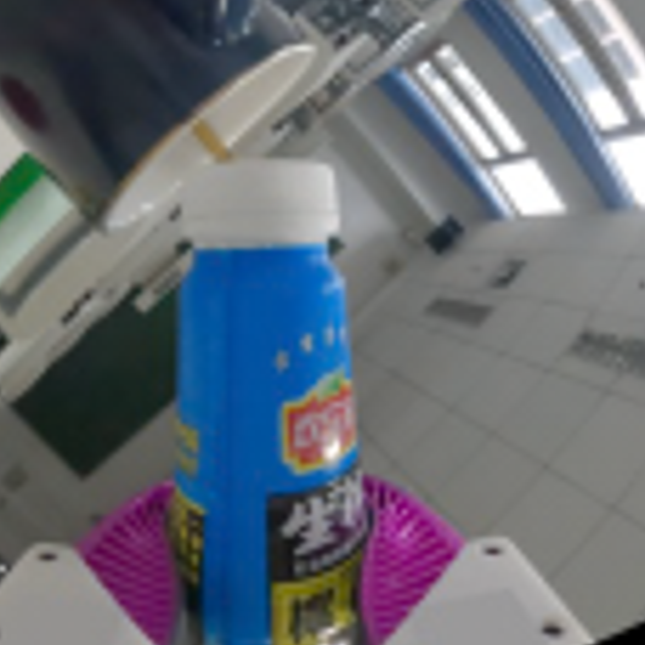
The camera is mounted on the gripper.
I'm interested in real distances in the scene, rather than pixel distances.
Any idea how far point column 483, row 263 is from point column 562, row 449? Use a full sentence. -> Taking depth into account, point column 483, row 263 and point column 562, row 449 are 2.95 meters apart.
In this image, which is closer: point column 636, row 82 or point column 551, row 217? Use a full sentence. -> In this photo, of point column 636, row 82 and point column 551, row 217, the one closer to the camera is point column 636, row 82.
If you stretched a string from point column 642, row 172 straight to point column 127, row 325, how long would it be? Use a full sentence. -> The 3D distance between point column 642, row 172 and point column 127, row 325 comes to 5.56 meters.
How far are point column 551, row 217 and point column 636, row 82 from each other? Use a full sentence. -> The distance separating point column 551, row 217 and point column 636, row 82 is roughly 1.94 meters.
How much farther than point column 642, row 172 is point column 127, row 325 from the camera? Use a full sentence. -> Taking point column 642, row 172 as the reference, point column 127, row 325 is farther away by 2.04 meters.
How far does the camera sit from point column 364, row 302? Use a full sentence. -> The camera is separated from point column 364, row 302 by 6.37 meters.
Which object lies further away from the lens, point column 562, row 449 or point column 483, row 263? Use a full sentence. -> Of the pair point column 562, row 449 and point column 483, row 263, the one farther out is point column 483, row 263.
